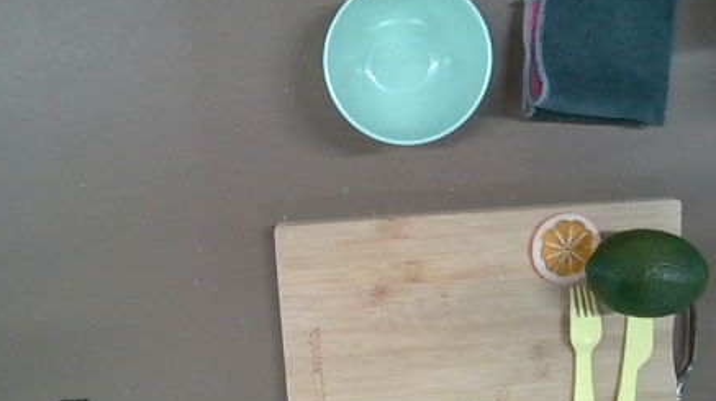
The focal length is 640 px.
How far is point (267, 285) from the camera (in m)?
0.53
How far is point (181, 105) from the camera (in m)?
0.51
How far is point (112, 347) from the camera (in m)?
0.54
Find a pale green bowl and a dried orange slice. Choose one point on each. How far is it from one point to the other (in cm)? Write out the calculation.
Pale green bowl: pixel (408, 59), depth ≈ 48.9 cm
Dried orange slice: pixel (564, 243), depth ≈ 50.5 cm
Gap in the image plane ≈ 19.1 cm
Depth gap = 50.5 - 48.9 = 1.6 cm
Total distance = sqrt(gap in the image plane^2 + depth gap^2) = sqrt(19.1^2 + 1.6^2) = 19.2 cm
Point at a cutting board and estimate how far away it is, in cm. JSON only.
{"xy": [418, 316], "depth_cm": 51.8}
